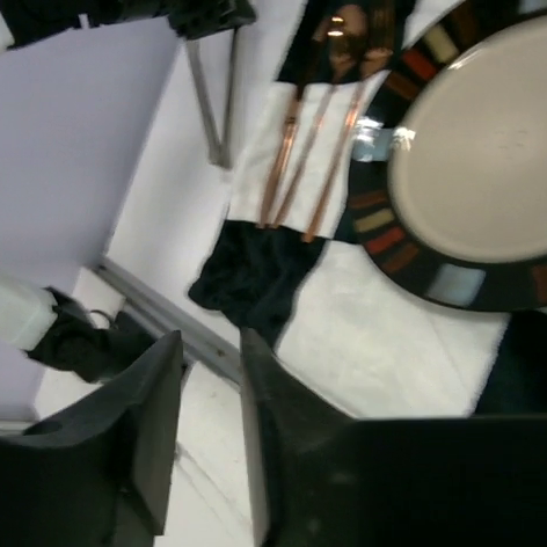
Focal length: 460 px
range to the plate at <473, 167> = 30.0 cm
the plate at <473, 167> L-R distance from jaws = 16.9 cm to the right
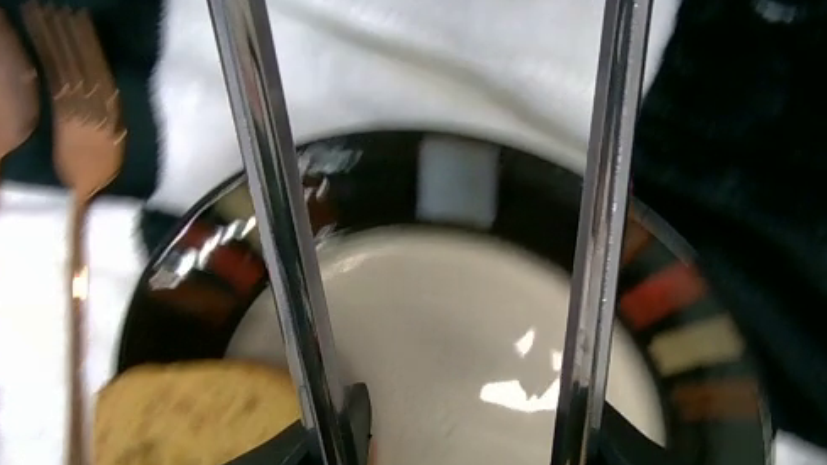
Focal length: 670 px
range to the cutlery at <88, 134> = 22.2 cm
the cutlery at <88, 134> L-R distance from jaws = 12.8 cm to the left
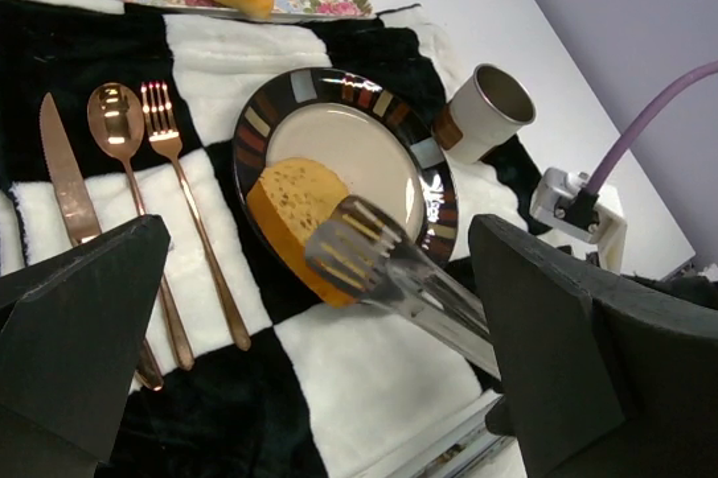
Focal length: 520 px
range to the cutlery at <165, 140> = 39.6 cm
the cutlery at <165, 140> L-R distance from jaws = 12.3 cm to the left
